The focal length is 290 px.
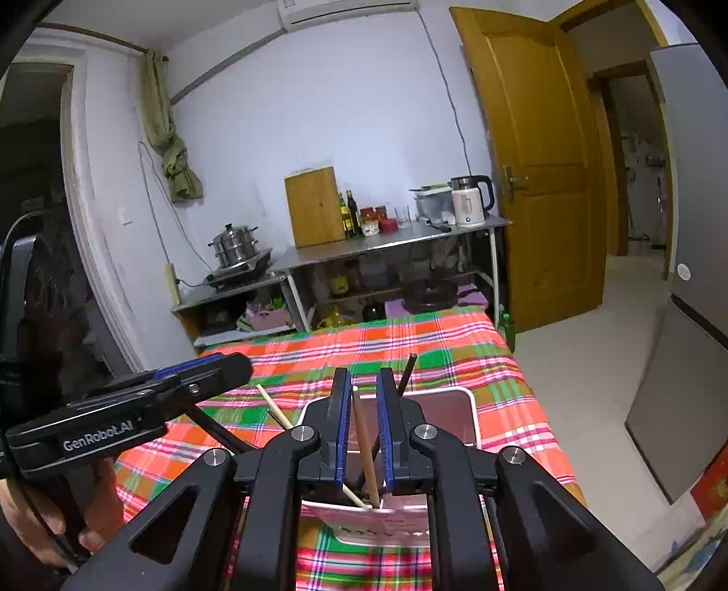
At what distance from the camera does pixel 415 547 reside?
19.6cm

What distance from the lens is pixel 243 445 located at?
176mm

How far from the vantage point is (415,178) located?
1565 millimetres

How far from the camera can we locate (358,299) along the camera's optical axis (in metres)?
1.75

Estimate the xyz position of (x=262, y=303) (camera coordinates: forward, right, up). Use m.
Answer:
(1.424, -0.527, -0.041)

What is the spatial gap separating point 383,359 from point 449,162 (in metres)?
1.44

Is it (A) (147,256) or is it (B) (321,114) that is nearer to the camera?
(A) (147,256)

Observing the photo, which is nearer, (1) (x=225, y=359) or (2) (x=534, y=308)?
(1) (x=225, y=359)

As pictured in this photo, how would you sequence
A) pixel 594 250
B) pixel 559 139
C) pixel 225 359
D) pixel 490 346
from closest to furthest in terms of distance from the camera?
1. pixel 225 359
2. pixel 490 346
3. pixel 559 139
4. pixel 594 250

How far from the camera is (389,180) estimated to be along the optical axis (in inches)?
61.98

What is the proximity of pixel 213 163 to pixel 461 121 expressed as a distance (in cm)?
156.1

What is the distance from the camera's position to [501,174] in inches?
47.76

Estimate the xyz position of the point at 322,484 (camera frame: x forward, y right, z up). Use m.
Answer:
(0.060, -0.010, -0.048)

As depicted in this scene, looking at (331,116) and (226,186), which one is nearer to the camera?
(331,116)

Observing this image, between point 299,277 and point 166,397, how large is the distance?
4.532 ft

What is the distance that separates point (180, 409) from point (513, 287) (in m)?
1.61

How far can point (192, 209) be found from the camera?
1.61 metres

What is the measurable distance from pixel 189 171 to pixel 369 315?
1518mm

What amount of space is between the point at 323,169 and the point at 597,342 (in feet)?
6.23

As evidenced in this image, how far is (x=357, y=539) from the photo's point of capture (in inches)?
8.33

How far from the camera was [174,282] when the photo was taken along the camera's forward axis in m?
1.34

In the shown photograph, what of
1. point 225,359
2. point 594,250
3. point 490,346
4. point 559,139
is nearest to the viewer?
point 225,359

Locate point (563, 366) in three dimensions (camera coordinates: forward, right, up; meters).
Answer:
(1.202, 1.053, -0.361)
